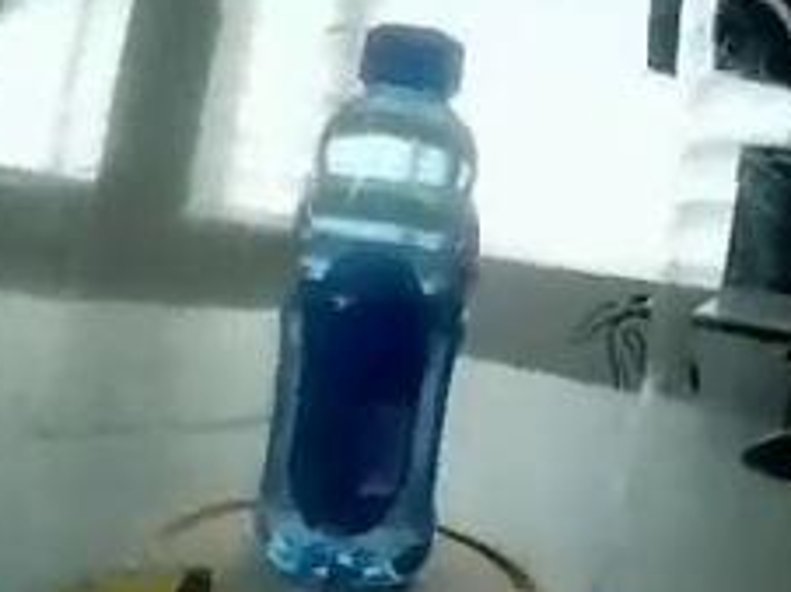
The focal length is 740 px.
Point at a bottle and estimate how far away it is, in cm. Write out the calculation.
Location: (386, 215)
Endpoints: (292, 295), (461, 321)
Apparent size = sqrt((461 - 292)^2 + (321 - 295)^2) = 171 px
Actual size: about 6.0 cm
Depth = focal length * actual size / apparent size = 740 * 6.0 / 171 = 26.0 cm
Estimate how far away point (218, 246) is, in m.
2.323
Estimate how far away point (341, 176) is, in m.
0.257
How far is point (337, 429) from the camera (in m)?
0.253
